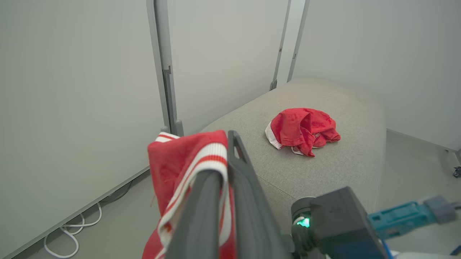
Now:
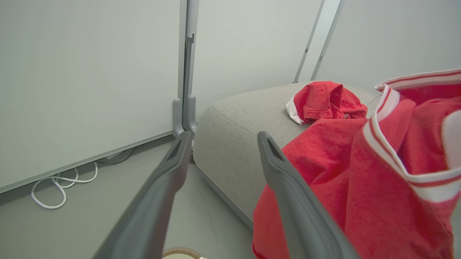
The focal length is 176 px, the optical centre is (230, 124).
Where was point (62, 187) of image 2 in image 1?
[72, 234]
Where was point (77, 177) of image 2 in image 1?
[84, 221]
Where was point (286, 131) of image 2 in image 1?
[267, 159]
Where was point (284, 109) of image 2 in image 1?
[264, 133]
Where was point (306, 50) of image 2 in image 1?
[280, 49]
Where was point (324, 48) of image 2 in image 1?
[296, 46]
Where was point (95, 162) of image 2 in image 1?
[97, 203]
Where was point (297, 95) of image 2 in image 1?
[273, 122]
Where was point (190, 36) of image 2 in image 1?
[166, 68]
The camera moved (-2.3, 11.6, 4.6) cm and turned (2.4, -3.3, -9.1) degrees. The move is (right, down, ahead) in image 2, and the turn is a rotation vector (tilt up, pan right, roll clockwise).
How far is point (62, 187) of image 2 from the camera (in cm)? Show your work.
In image 1: (72, 234)
Lens distortion: too large to triangulate
Estimated depth ≈ 57.7 cm
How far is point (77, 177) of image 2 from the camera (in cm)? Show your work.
In image 1: (84, 221)
Lens distortion: too large to triangulate
Estimated depth ≈ 62.1 cm
